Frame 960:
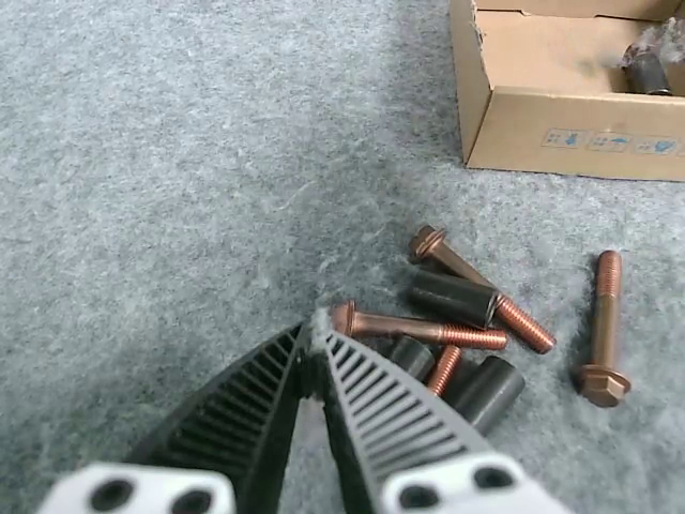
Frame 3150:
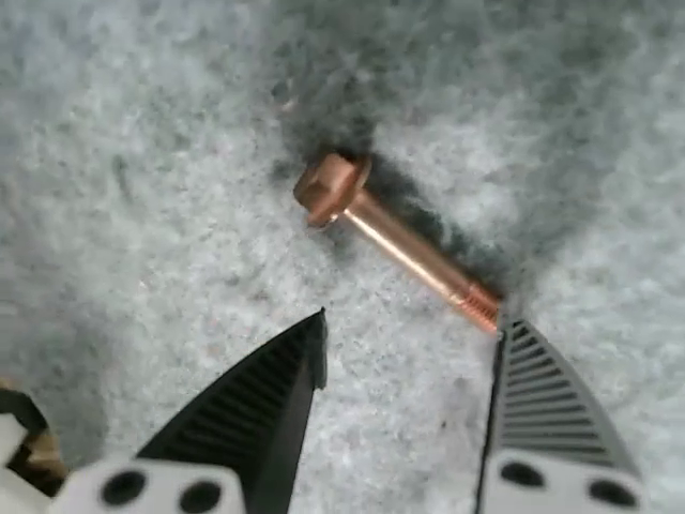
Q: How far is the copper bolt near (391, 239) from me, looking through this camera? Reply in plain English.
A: Estimated at 4.5 inches.
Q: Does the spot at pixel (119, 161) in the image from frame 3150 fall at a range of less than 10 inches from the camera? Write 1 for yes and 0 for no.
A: 1
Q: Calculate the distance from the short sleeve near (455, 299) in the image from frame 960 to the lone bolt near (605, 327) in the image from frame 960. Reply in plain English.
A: I'd say 2.5 inches.
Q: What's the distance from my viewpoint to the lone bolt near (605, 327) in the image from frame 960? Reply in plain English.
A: The lone bolt near (605, 327) in the image from frame 960 sits about 8.0 inches away.
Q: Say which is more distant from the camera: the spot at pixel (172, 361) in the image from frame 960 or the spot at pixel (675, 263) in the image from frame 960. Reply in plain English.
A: The spot at pixel (675, 263) in the image from frame 960 is further away.
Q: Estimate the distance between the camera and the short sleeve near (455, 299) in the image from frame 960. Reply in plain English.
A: 7.9 inches from the camera.
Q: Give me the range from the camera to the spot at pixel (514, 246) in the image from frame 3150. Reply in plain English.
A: It's roughly 4.6 inches from the lens.
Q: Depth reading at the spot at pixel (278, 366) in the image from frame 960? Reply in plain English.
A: 4.4 inches from the camera.
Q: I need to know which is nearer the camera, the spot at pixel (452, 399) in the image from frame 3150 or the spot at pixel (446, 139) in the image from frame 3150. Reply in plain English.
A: The closer one is the spot at pixel (446, 139) in the image from frame 3150.
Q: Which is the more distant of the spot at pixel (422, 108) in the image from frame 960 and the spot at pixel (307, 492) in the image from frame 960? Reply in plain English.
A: The farther one is the spot at pixel (422, 108) in the image from frame 960.
